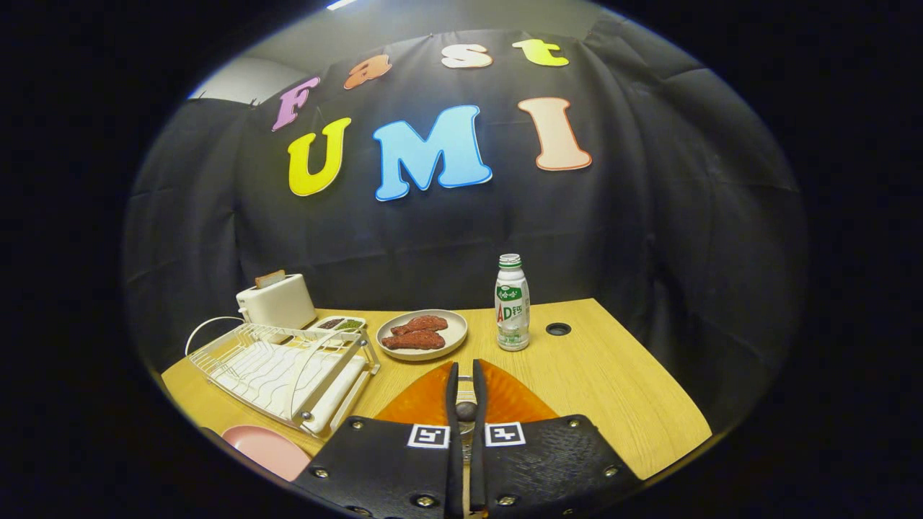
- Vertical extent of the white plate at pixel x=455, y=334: 0.034 m.
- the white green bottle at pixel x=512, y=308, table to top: 0.198 m.
